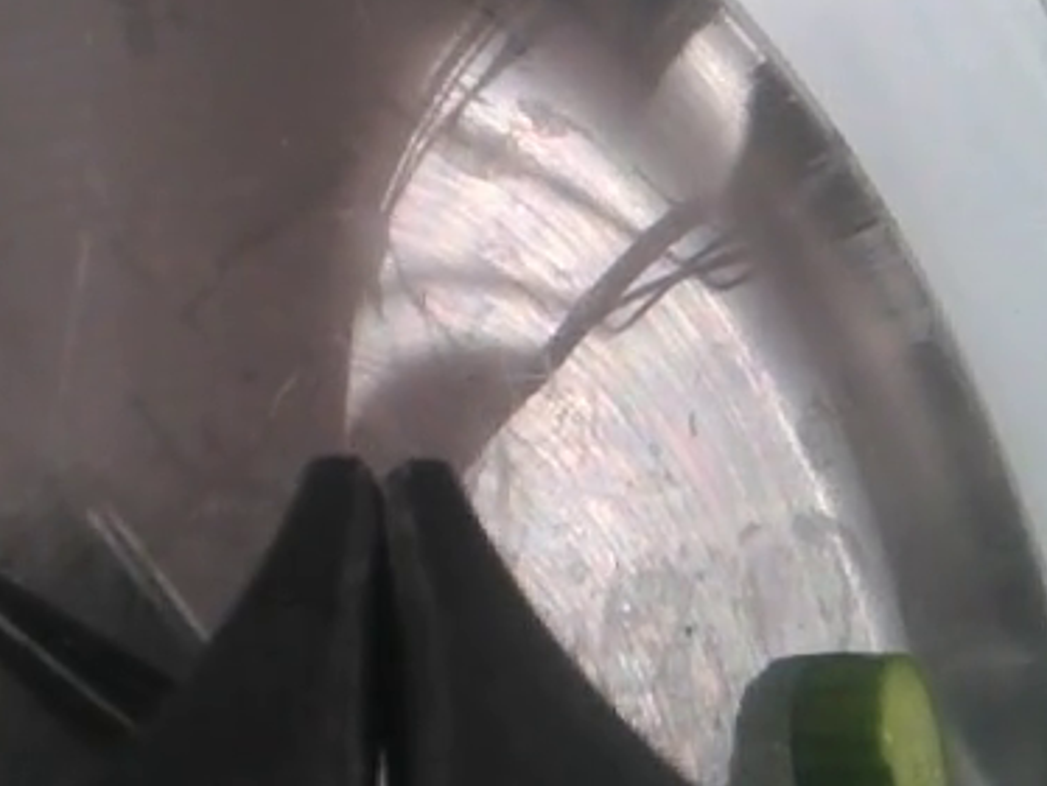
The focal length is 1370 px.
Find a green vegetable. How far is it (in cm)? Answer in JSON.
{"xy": [866, 748], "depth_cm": 17.9}
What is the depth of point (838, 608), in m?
0.20
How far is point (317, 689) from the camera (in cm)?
8.1
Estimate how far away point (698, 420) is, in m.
0.19
